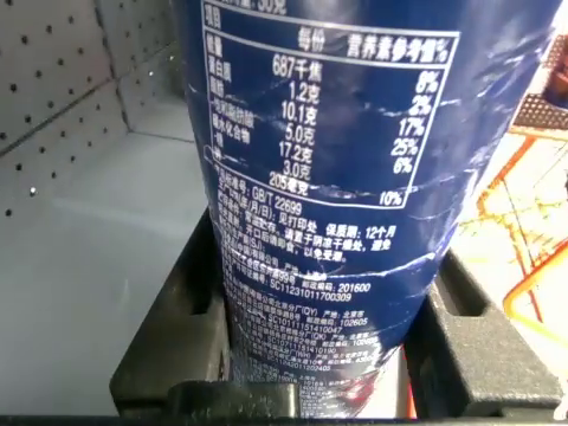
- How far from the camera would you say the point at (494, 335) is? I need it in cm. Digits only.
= 7.8
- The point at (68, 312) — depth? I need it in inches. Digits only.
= 8.8
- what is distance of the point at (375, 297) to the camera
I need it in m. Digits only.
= 0.071
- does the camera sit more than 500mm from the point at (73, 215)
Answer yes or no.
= no
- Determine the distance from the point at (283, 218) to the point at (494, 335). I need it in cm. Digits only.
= 5.2
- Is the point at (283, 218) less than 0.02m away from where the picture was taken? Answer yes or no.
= no
